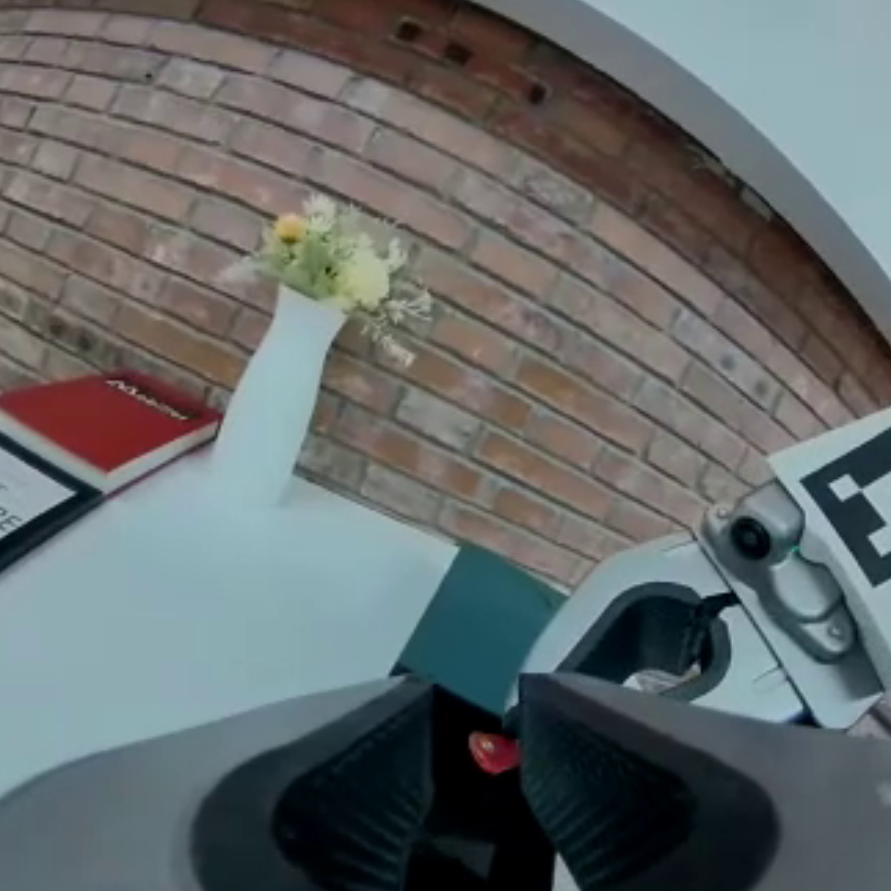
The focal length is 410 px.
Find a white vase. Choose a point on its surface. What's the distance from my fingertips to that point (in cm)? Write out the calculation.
Where the fingertips would meet: pixel (492, 668), depth ~ 11.0 cm
White vase: pixel (268, 420), depth ~ 41.8 cm
Forward = object depth - fingertip depth = 41.8 - 11.0 = 30.8 cm
Right of the fingertips ~ -21.6 cm
Down from the fingertips ~ -11.4 cm
Total distance = sqrt(forward**2 + right**2 + down**2) = sqrt(30.8**2 + (-21.6)**2 + (-11.4)**2) = 39.3 cm
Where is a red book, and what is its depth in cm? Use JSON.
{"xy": [108, 428], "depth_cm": 35.4}
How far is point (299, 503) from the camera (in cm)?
50.3
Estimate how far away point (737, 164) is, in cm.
42.4
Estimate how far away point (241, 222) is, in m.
0.458
